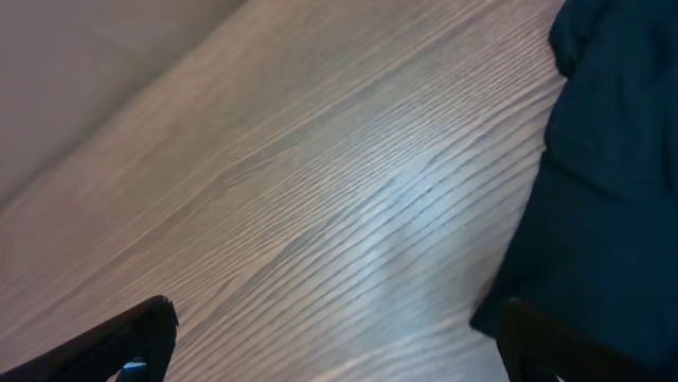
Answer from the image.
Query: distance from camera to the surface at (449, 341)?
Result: Looks like 28.3 cm.
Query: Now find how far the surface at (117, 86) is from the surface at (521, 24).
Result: They're about 43.4 cm apart.
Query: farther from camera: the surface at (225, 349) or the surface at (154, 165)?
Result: The surface at (154, 165) lies farther out.
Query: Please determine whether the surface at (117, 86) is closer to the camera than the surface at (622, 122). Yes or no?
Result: no
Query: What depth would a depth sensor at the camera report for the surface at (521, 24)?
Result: About 29.2 cm.
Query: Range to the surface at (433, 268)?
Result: About 29.3 cm from the camera.
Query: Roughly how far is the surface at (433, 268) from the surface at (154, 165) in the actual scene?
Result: ~32.7 cm
